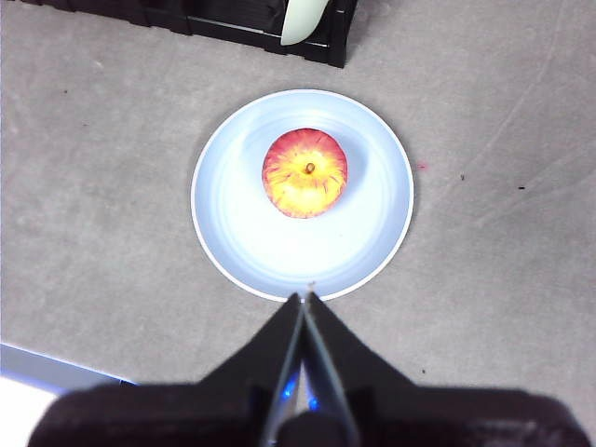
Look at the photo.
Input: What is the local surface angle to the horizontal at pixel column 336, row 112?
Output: 59 deg
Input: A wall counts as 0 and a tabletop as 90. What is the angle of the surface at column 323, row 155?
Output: 80 deg
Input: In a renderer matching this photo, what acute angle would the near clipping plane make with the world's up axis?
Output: 76 deg
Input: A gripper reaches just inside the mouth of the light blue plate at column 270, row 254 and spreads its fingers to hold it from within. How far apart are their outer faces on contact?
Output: 19 cm
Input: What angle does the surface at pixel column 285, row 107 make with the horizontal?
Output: 55 deg
